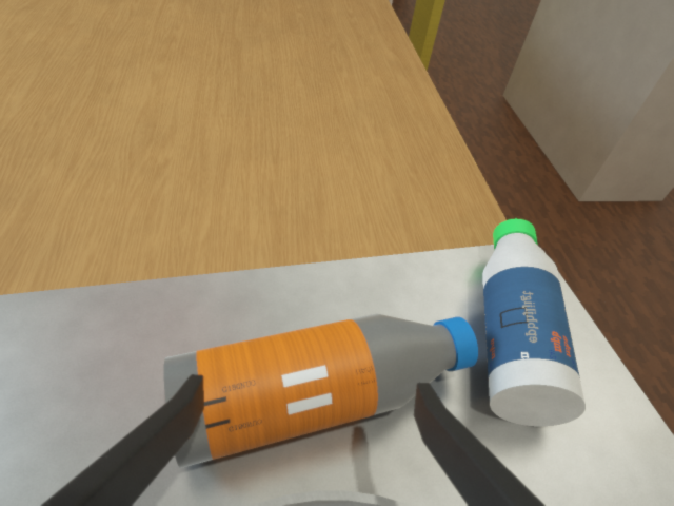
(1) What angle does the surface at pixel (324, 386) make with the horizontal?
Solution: 37°.
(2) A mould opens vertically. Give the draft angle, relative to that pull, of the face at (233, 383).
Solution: 78°.
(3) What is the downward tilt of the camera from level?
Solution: 47°.
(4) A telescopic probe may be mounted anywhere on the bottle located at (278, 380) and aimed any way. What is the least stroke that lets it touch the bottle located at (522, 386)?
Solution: 9 mm.
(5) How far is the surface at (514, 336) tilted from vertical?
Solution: 47°.
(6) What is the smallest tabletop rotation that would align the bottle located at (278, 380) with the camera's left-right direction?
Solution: 18°.
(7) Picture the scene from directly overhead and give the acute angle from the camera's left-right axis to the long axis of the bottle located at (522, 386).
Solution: 80°.
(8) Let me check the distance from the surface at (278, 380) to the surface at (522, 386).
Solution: 127 mm.
